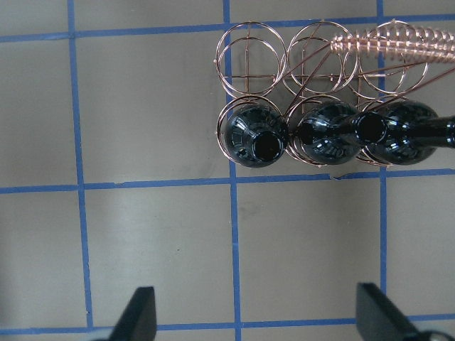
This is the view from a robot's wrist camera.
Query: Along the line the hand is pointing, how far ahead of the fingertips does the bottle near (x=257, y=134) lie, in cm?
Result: 11.6 cm
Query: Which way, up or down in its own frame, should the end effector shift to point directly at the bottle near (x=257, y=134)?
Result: up
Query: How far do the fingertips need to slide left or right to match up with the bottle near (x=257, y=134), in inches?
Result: 0.4 in to the right
